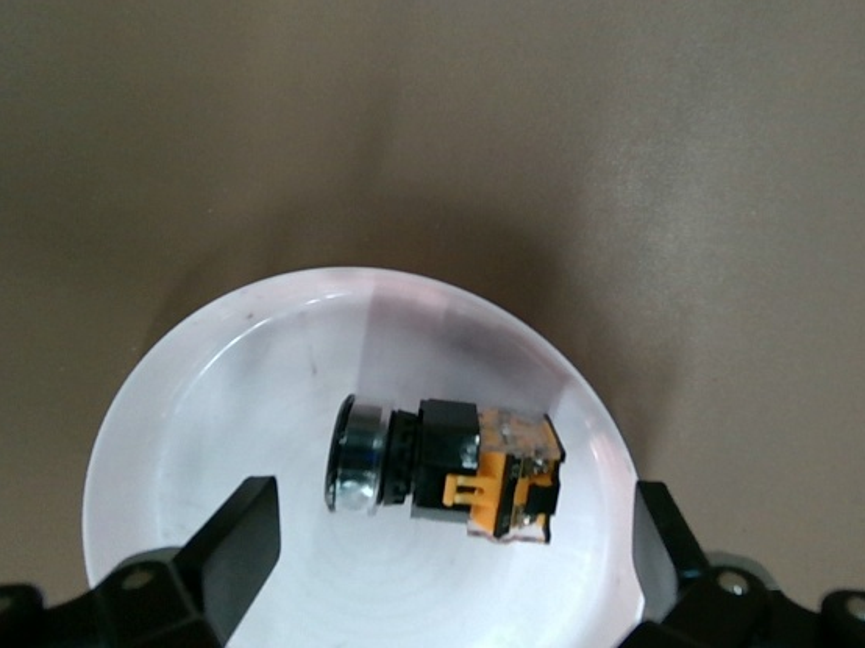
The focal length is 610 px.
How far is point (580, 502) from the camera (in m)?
0.203
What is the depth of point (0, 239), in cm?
21.0
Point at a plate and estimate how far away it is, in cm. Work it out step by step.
Pixel: (236, 397)
Opposite edges: (91, 458), (630, 458)
Span in pixels = 630 - 91 = 539 px
Actual span ~ 17.3 cm
Distance = focal length * actual span / span in pixels = 610 * 17.3 / 539 = 19.6 cm
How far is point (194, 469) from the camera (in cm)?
21.1
